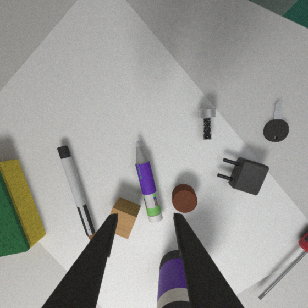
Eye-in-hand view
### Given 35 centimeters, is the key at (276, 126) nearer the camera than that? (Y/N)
Y

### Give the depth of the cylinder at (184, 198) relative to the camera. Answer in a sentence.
The range from the camera to the cylinder at (184, 198) is 19.7 centimeters.

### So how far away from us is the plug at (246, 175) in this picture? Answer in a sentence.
In this image, the depth of the plug at (246, 175) is roughly 18.8 centimeters.

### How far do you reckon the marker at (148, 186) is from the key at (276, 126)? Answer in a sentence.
A straight line from the marker at (148, 186) to the key at (276, 126) would be 16.0 centimeters long.

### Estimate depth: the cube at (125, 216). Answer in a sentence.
Relative to the camera, the cube at (125, 216) sits at a depth of 19.7 centimeters.

